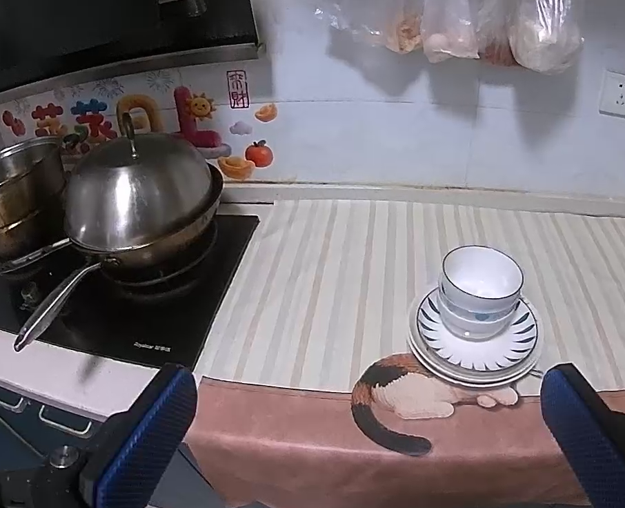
Is the point at (461,384) nearer than 100 cm to the camera or not? (Y/N)
Answer:
Y
The point at (132,334) to the point at (461,62), how far?
Answer:
It comes to 71.7 cm.
Determine whether the point at (461,62) is positioned farther from the camera than the point at (342,133). (Y/N)
Answer:
N
From the camera, how far is the point at (143,38)?
Answer:
About 64.4 cm from the camera.
What's the depth of the point at (394,199) in this frame?
Answer:
It's about 86.1 cm away.
